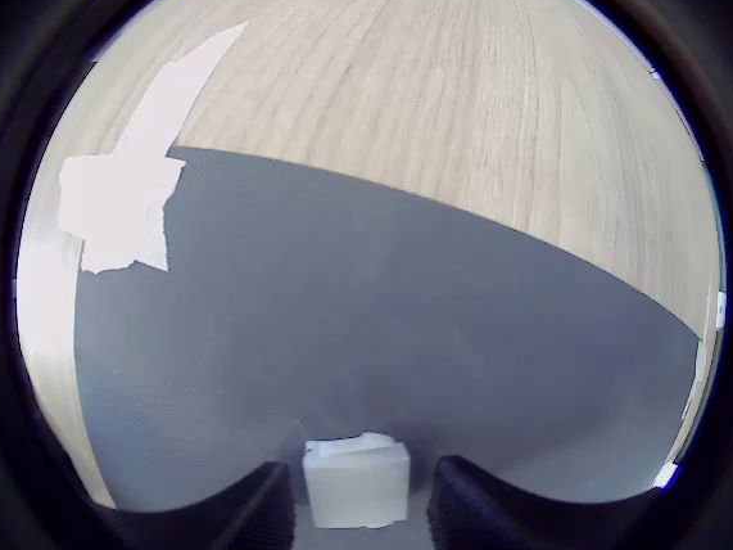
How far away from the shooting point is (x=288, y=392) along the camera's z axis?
0.081 metres

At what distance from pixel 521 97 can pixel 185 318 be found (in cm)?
11.9

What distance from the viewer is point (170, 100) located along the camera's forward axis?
3.18 inches

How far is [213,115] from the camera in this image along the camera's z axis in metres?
0.082

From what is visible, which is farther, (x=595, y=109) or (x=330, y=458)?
(x=595, y=109)

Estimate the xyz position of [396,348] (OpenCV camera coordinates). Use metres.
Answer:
(0.007, 0.017, 0.084)

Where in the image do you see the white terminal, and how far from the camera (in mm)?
(356, 481), 70 mm

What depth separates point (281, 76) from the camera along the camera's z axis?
0.085 meters

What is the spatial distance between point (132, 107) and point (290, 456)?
0.414 ft

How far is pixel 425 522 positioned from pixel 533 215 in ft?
0.319

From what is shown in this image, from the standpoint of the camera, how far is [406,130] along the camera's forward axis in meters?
0.087

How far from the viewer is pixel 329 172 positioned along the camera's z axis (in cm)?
8.5

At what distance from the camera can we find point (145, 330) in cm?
7.8

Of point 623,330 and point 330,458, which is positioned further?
point 623,330

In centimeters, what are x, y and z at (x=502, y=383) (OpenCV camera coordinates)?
(3.6, 2.9, 8.7)

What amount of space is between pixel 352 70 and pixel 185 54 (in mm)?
67

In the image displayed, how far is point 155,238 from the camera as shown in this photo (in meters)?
0.079
